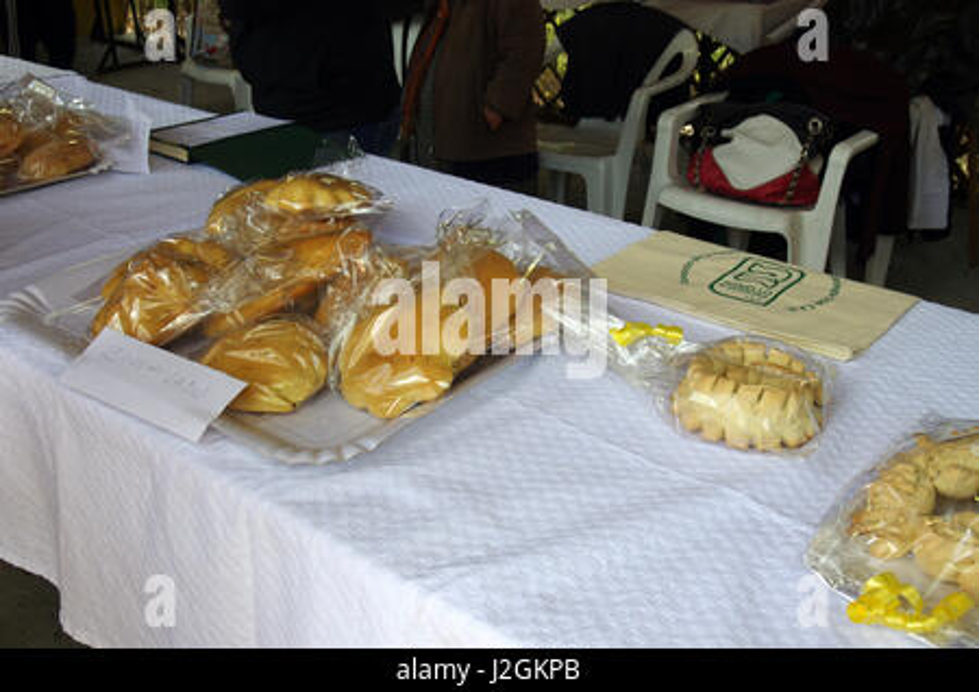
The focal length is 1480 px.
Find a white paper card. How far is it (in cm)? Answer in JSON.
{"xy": [151, 384], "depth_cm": 132.0}
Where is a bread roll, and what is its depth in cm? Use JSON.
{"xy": [410, 357], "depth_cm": 130.6}
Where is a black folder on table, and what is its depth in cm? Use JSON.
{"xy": [249, 146], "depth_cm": 205.7}
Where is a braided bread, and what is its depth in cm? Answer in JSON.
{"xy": [749, 397], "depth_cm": 127.1}
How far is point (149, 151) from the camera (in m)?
2.042
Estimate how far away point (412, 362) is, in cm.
130.5
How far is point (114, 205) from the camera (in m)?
1.865
